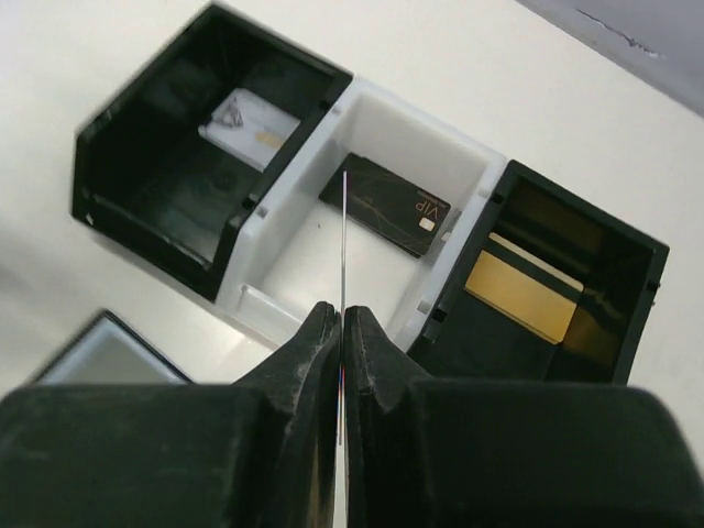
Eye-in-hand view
Query: What's the distance from my viewpoint to point <685, 28> (inches)?
Result: About 16.6 inches
Query: What's the distance from my viewpoint to point <330, 227> (inches)?
Result: About 13.5 inches
Query: What's the distance from my viewpoint to point <47, 102> (inches)?
Result: About 14.0 inches
Query: What's the distance from my viewpoint to point <622, 238> (inches)?
Result: About 11.5 inches
Query: What's the distance from my viewpoint to point <658, 142> (inches)?
Result: About 16.4 inches
